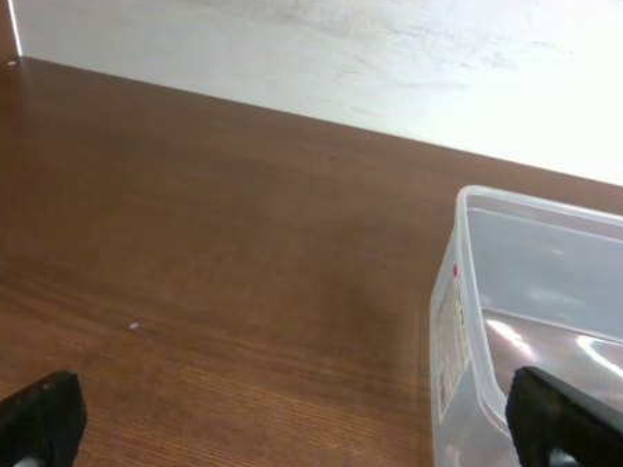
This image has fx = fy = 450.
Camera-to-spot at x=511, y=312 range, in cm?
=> 36 centimeters
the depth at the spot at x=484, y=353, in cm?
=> 20 centimeters
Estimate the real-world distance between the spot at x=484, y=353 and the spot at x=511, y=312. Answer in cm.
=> 18 centimeters
